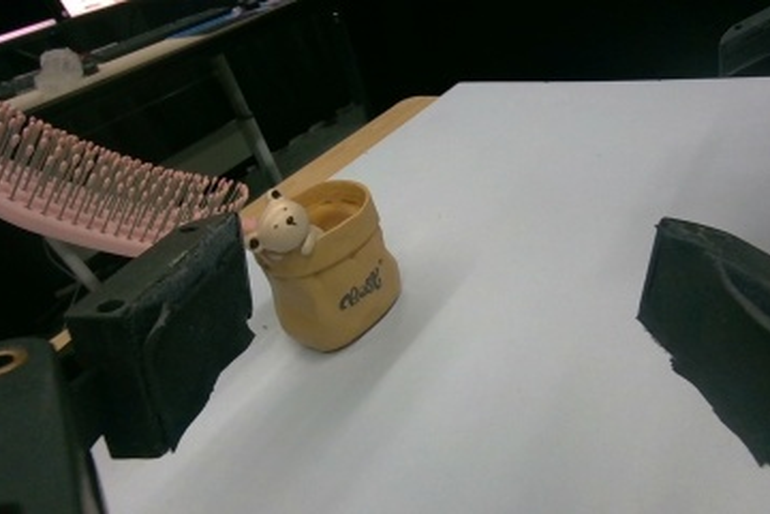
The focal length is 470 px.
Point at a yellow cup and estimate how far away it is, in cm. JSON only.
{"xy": [334, 266], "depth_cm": 26.1}
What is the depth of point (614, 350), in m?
0.241
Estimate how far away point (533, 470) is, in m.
0.203
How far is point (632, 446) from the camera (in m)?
0.201
